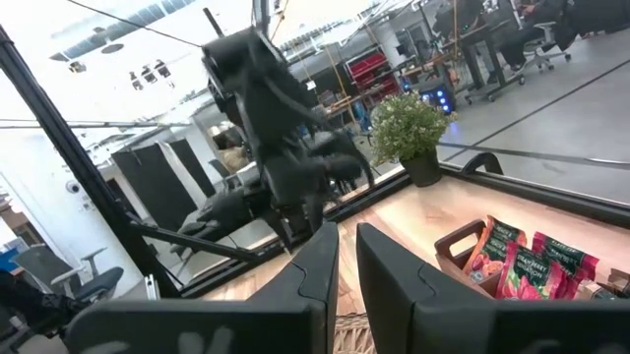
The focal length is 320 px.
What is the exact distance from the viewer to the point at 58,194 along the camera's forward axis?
11.269ft

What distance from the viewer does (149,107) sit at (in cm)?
390.3

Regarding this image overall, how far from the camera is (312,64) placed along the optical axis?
4119 millimetres

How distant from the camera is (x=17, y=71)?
63.1cm

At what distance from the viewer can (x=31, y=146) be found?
3373 mm

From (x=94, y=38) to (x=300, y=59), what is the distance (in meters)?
2.328

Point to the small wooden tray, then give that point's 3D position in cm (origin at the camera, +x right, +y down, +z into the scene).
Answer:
(461, 260), at (18.5, 10.3, 40.8)

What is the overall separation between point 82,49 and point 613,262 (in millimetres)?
4557

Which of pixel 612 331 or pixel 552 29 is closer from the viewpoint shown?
pixel 612 331

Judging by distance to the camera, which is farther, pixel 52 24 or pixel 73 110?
pixel 73 110

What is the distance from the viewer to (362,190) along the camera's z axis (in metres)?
0.867

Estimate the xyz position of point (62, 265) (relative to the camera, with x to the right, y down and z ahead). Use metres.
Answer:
(-2.557, 0.864, 3.176)

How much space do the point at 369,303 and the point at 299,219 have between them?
0.699 metres

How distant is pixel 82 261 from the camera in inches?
131.43

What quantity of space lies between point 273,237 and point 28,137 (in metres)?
3.944

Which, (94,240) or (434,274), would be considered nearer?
(434,274)

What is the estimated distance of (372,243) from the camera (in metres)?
0.088

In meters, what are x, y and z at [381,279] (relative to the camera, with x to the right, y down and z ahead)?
(0.016, 0.024, 0.077)
